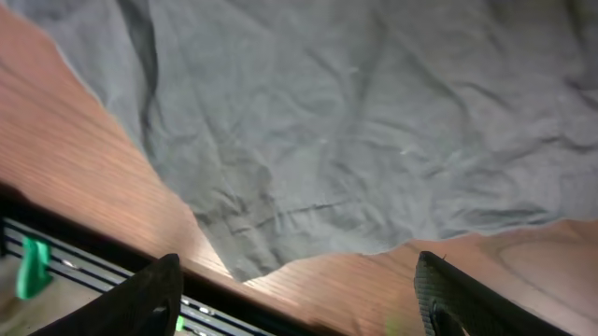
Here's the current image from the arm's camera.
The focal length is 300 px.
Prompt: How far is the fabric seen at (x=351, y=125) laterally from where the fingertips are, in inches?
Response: right 1.4 in

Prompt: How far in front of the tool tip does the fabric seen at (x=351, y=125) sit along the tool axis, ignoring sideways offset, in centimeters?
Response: 11.9 cm

